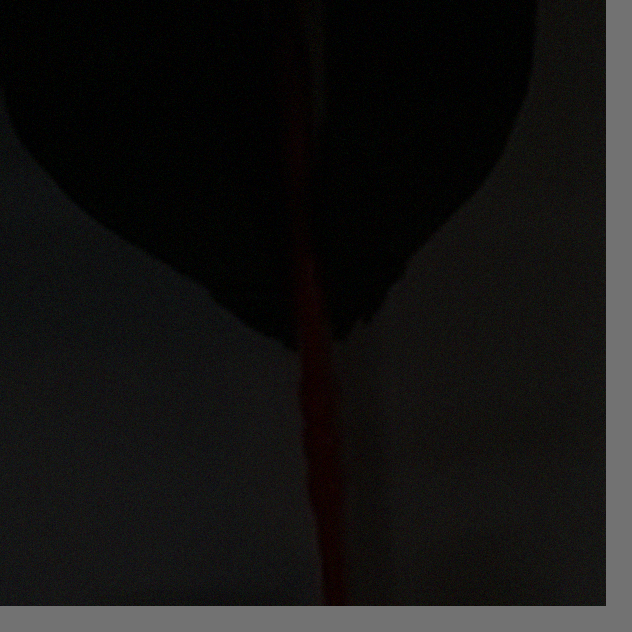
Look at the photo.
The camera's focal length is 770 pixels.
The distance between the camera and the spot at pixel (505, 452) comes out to 15.4 cm.
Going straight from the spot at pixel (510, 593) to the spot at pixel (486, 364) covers 3.6 cm.
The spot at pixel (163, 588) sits 14.1 cm from the camera.
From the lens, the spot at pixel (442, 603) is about 14.8 cm away.
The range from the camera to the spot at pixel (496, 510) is 15.3 cm.
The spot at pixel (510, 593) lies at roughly 15.1 cm from the camera.
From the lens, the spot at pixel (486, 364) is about 15.5 cm away.
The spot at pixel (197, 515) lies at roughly 14.3 cm from the camera.
